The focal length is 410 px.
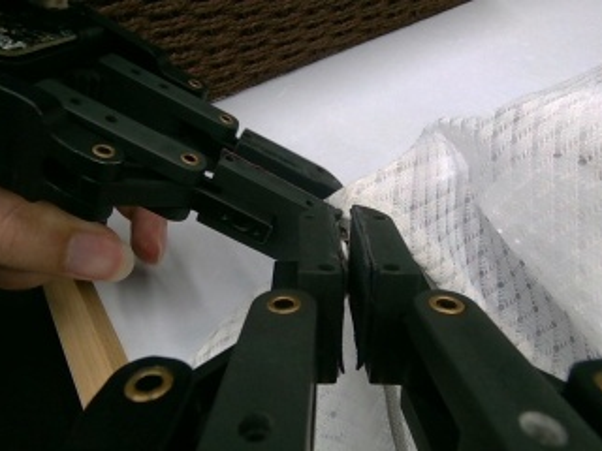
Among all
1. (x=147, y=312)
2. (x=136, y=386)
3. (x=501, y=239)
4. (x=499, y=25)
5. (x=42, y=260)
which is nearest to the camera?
(x=136, y=386)

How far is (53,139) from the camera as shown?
4.42 inches

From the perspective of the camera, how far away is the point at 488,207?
119mm

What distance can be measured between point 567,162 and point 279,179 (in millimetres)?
93

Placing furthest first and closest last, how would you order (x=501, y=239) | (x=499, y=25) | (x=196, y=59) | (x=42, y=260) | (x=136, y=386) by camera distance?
(x=499, y=25) > (x=196, y=59) > (x=42, y=260) > (x=501, y=239) > (x=136, y=386)

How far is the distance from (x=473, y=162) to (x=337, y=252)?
0.067 m

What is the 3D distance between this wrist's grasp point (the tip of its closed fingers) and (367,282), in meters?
0.034

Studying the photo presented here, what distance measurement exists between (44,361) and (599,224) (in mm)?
221

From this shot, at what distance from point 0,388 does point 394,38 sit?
34.9 centimetres

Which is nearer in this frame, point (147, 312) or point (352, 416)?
point (352, 416)

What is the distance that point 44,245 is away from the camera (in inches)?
5.07

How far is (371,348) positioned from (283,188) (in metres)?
0.081

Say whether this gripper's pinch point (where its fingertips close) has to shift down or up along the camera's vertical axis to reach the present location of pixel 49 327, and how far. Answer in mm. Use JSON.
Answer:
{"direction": "down", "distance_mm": 42}

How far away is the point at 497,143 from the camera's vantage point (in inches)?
4.87

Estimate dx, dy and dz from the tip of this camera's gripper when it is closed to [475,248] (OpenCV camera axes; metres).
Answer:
(0.039, 0.000, 0.003)

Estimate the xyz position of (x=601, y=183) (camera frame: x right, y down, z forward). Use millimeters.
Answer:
(87, -12, 117)

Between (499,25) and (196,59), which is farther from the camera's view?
(499,25)

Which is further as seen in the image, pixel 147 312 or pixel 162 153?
pixel 147 312

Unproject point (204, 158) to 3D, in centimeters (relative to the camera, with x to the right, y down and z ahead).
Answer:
(-3.3, -2.3, 13.9)

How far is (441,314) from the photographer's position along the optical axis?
0.220ft

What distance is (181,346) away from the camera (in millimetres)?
167

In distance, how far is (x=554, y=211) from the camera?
0.118 meters

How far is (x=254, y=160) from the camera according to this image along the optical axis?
157mm

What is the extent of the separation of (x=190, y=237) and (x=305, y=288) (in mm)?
143

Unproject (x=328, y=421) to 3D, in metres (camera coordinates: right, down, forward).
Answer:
(0.009, 0.067, 0.139)

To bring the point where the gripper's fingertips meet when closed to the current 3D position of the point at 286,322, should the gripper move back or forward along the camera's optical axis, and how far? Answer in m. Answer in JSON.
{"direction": "back", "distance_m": 0.046}

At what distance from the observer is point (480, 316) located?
0.219 feet
